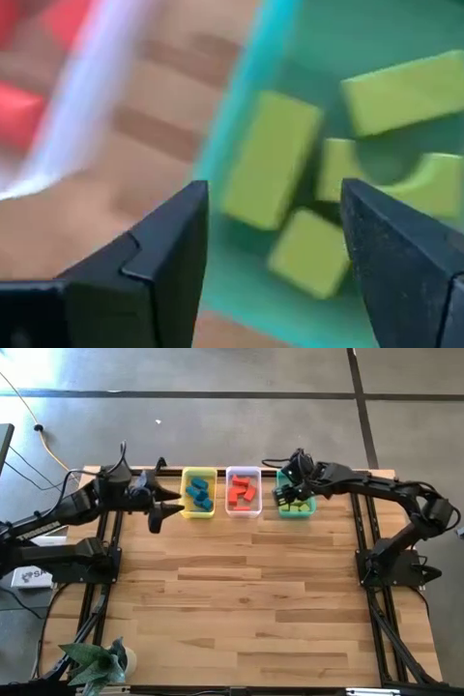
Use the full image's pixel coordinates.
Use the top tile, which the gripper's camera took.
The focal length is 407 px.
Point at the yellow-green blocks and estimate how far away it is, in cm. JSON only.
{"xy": [401, 89], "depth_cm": 19.4}
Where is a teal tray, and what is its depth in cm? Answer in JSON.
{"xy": [384, 1], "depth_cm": 22.4}
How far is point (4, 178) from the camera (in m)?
0.234
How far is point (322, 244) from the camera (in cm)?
18.4
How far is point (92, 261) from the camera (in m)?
0.064
